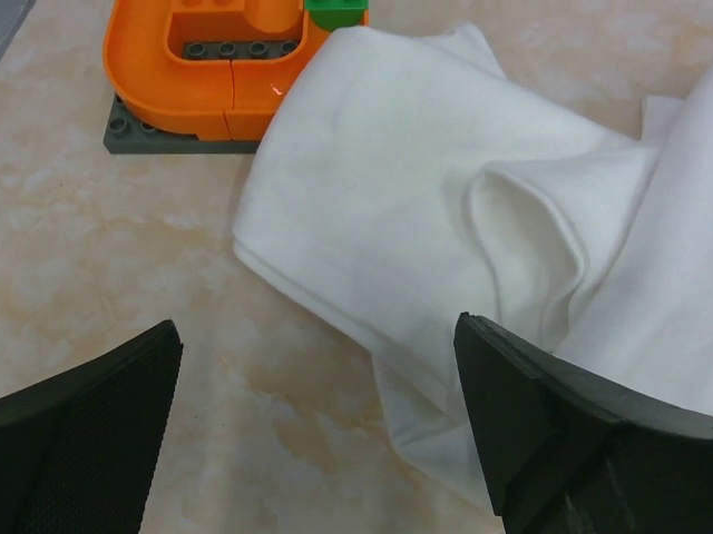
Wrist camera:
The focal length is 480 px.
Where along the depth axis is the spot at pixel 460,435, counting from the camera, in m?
about 0.161 meters
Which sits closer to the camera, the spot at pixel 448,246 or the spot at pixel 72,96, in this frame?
the spot at pixel 448,246
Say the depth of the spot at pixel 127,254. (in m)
about 0.211 meters
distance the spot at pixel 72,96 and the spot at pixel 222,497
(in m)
about 0.217 meters
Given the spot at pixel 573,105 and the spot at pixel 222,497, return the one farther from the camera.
the spot at pixel 573,105
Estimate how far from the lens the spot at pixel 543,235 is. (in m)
about 0.162 meters
